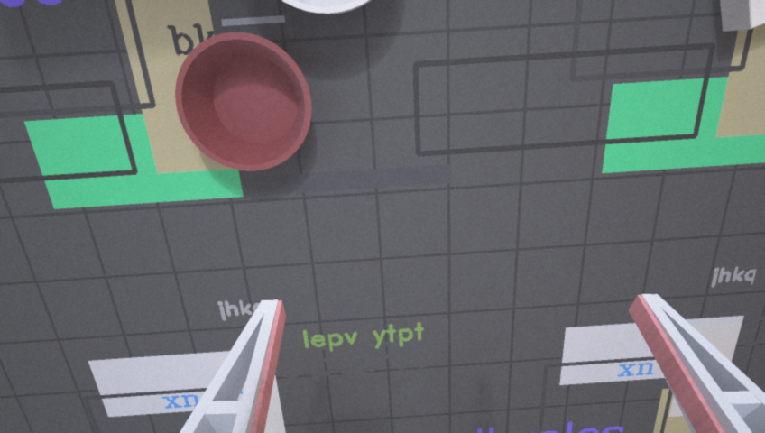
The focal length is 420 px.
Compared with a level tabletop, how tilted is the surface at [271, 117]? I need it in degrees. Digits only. 0
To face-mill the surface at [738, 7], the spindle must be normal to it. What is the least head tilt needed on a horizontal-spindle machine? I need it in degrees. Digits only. 0
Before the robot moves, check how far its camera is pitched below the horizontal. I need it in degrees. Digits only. 70
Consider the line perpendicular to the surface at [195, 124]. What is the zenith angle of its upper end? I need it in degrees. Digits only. 74
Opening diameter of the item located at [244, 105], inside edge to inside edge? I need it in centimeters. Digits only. 5.7
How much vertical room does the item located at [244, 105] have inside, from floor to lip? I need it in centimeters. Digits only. 2.2
